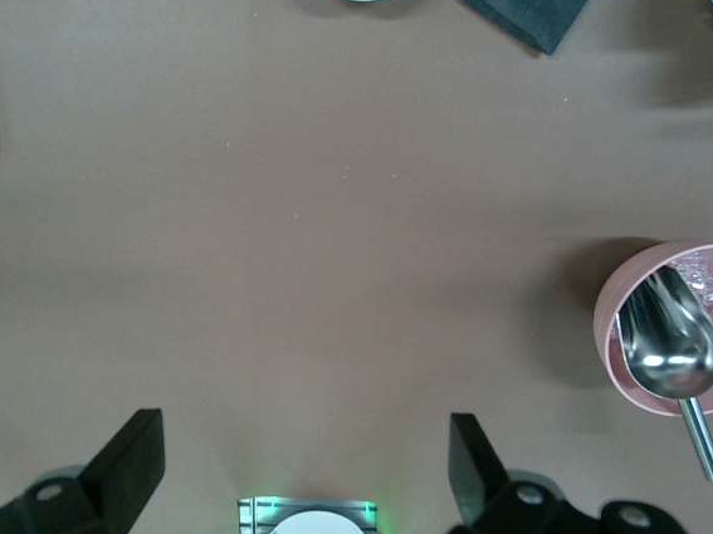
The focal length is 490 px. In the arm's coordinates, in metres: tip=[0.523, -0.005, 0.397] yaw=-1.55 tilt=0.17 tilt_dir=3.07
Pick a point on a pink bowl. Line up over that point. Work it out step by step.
Pink bowl: at (623, 289)
Where the gripper would land: (334, 199)
Error right in the picture ≈ 0.288 m
Error up in the picture ≈ -0.077 m
Picture right, in the arm's axes = (cos(yaw), sin(yaw)) = (cos(-1.55), sin(-1.55)) = (0.021, -1.000)
Picture up, in the arm's axes = (-sin(yaw), cos(yaw)) = (1.000, 0.021)
Move = error right × picture right + error up × picture up = 0.288 × (0.021, -1.000) + (-0.077) × (1.000, 0.021) = (-0.071, -0.290) m
Goal = tip + move = (0.523, -0.005) + (-0.071, -0.290) = (0.452, -0.295) m
Distance to move = √((-0.071)² + (-0.290)²) = 0.299 m
Lined up before the move (within 0.02 m)? 0.299 ≥ 0.02, so no
